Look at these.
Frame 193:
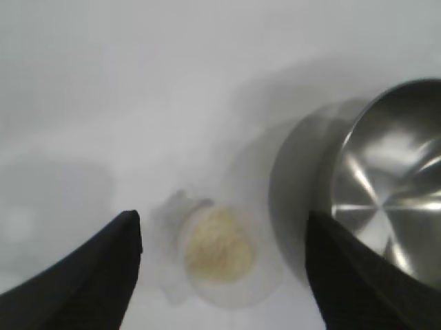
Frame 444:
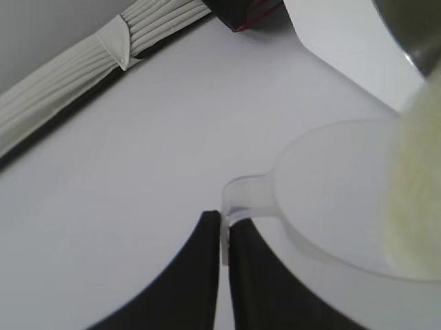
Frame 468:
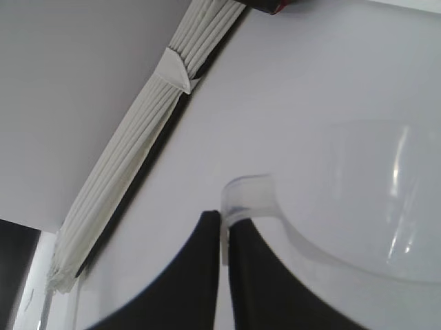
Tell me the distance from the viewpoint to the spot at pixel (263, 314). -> 6.5cm
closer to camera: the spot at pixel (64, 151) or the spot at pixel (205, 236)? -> the spot at pixel (205, 236)
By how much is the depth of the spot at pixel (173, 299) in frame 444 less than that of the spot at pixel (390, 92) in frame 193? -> 19.9cm
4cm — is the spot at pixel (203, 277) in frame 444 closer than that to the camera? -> no
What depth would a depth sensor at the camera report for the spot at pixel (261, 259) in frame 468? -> 8.8cm
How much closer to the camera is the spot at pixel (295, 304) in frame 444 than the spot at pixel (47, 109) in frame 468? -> 107.4cm
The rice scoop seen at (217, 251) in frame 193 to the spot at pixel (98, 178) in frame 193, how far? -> 11.3cm
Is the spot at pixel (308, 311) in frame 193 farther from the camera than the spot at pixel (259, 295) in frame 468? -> yes
